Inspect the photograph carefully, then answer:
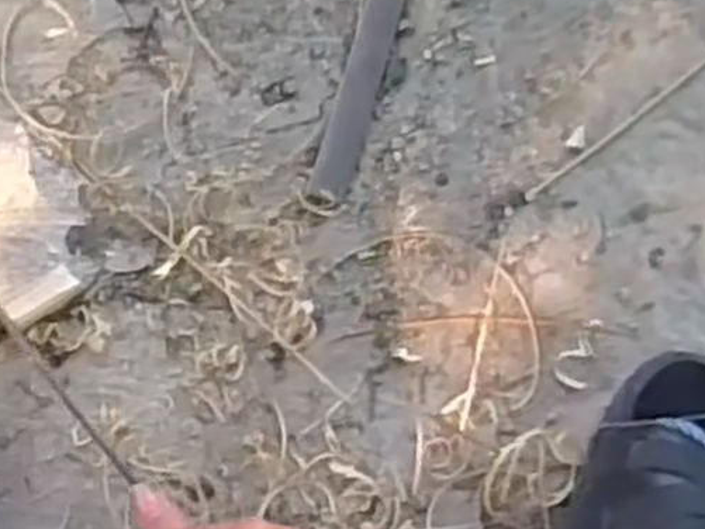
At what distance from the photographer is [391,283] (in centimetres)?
71.2

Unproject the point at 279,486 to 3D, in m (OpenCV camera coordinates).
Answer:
(-0.044, 0.133, 0.656)

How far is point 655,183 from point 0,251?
424mm

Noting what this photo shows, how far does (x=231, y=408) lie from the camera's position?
67.3 cm

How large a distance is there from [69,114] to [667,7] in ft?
1.308

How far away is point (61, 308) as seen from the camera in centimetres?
64.0

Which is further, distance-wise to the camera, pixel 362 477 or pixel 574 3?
pixel 574 3

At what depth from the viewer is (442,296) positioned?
0.721 m

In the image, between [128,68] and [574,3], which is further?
[574,3]

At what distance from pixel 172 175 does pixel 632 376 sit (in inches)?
12.38

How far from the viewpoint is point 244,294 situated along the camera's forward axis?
685mm

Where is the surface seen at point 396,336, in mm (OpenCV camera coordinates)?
(27, 46, 709)

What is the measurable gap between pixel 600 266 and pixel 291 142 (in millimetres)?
215

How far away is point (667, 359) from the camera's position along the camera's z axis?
72.2cm

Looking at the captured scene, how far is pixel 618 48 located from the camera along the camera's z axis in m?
0.766

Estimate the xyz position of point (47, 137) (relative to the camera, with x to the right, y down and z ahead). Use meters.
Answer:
(-0.187, -0.079, 0.663)

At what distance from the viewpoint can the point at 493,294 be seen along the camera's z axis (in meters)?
0.727

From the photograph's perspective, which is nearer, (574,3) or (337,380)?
(337,380)

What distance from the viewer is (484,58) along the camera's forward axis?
29.44 inches

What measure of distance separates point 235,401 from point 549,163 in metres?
0.257

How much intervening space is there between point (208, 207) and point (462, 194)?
0.164 meters
